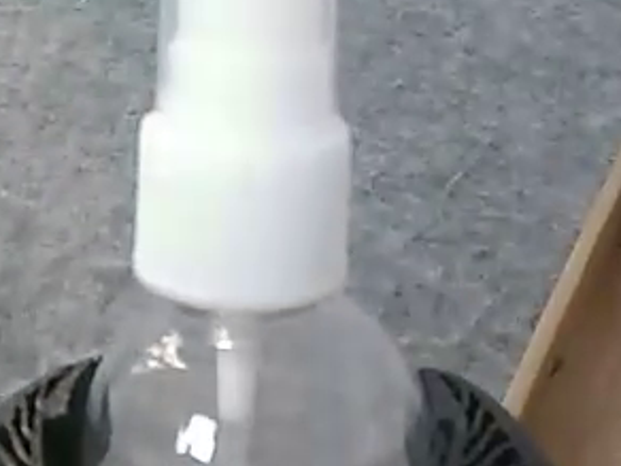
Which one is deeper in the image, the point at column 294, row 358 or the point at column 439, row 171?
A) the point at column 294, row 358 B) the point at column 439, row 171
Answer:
B) the point at column 439, row 171
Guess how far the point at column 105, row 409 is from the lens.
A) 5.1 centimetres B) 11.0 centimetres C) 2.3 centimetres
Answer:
B) 11.0 centimetres
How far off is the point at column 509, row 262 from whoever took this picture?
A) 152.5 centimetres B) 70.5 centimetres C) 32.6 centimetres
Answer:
C) 32.6 centimetres
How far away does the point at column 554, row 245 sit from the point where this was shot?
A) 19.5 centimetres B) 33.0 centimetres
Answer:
B) 33.0 centimetres
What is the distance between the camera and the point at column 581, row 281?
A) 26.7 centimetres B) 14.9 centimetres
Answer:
A) 26.7 centimetres
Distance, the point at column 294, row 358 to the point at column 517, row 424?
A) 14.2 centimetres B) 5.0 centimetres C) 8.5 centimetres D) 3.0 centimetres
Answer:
D) 3.0 centimetres
